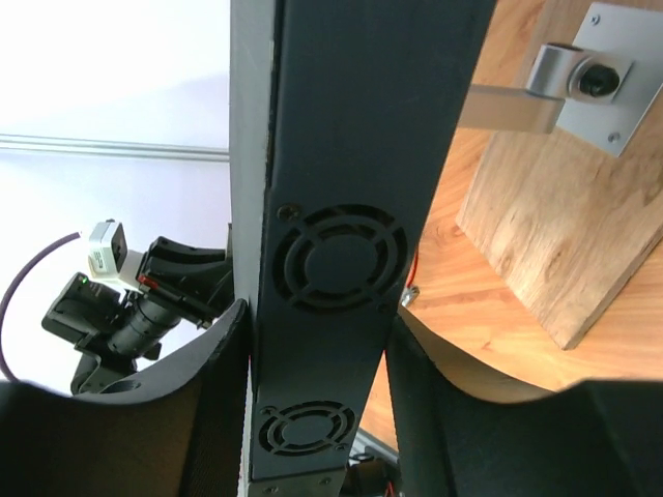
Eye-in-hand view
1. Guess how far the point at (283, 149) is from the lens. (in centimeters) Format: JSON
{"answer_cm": 8.3}
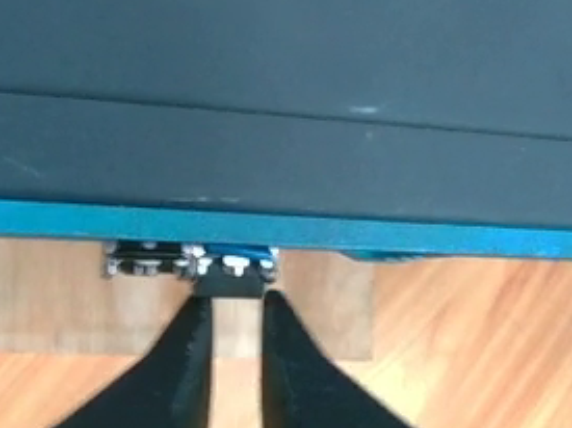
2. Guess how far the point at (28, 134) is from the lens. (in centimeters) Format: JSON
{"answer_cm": 11.2}
